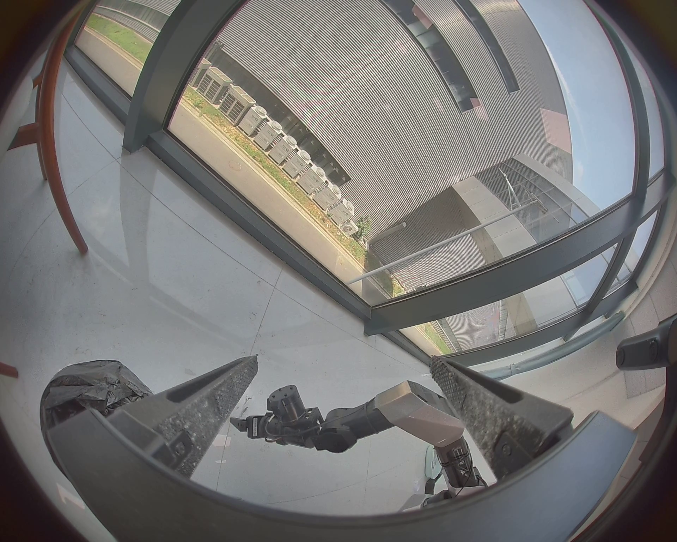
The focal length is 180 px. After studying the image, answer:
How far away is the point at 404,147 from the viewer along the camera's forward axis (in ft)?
1.66

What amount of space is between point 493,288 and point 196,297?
3.874 ft

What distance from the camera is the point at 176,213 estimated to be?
0.43 metres

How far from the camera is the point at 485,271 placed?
76.6cm

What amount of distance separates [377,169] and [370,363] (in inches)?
37.16

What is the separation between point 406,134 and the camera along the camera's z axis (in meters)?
0.48

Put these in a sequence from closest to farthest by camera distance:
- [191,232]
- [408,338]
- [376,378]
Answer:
[191,232] < [376,378] < [408,338]

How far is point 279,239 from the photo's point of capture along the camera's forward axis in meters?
0.68

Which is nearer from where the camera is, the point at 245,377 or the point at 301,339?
the point at 245,377

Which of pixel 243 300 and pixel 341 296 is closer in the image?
pixel 243 300

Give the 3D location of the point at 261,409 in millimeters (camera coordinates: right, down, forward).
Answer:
(-240, 429, 463)

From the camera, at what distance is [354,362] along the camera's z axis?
85.2cm

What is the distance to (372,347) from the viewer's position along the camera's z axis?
1.01 m

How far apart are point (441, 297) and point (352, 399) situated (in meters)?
0.67

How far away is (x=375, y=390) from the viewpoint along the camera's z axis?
909 millimetres

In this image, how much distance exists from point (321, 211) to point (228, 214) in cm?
34.0

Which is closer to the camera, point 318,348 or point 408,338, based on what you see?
point 318,348

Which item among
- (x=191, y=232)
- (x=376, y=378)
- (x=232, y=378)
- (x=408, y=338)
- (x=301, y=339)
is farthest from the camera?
(x=408, y=338)

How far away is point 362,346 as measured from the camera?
94.6cm

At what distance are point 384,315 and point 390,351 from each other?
0.34 meters

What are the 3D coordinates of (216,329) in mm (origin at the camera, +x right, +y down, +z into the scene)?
(-350, 164, 455)

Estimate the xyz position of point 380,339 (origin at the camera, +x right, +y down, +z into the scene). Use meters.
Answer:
(0.266, 0.424, 1.098)

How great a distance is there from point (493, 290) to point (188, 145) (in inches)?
55.05
